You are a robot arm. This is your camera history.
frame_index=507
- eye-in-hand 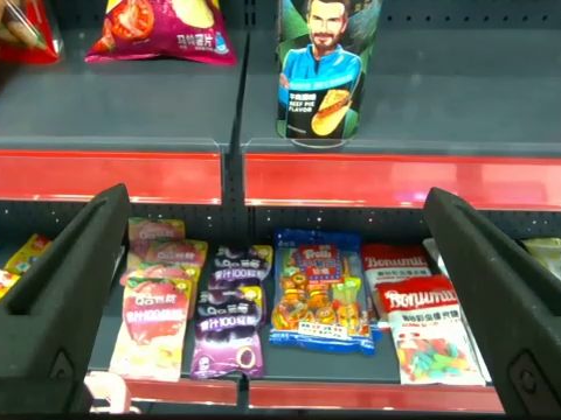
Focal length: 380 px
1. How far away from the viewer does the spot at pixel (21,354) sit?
6.3 cm from the camera.
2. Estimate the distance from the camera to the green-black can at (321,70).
That's 25.3 cm.
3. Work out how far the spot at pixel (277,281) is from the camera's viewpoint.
64.2 cm.
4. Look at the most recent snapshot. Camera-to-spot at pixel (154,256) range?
It's 68.5 cm away.
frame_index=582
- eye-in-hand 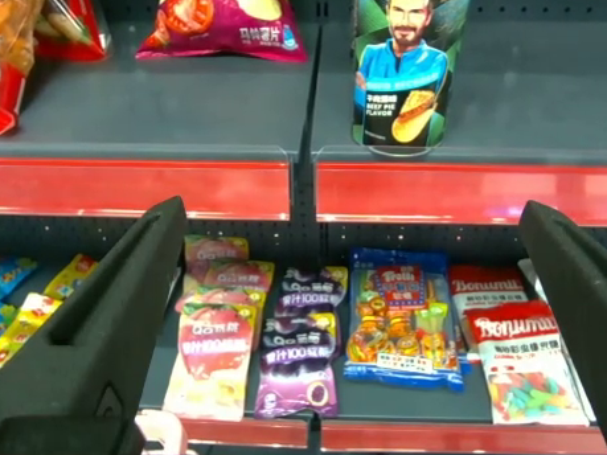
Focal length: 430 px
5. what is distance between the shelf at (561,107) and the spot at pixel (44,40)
47.9 cm or so.
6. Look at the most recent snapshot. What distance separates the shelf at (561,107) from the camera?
It's roughly 32.1 cm from the lens.
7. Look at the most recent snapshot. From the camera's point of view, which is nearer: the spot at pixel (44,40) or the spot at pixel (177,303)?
Should be the spot at pixel (44,40).
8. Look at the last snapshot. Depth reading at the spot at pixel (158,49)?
42.8 cm.
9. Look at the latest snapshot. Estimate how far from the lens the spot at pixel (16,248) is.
It's 78.6 cm away.
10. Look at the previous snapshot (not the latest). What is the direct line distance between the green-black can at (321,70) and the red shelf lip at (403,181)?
They're about 10.2 cm apart.
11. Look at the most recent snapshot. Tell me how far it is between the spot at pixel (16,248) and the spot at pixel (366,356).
It comes to 64.8 cm.
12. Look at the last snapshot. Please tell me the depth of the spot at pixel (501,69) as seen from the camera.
Its depth is about 38.3 cm.
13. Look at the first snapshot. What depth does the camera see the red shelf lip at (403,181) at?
Roughly 28.8 cm.
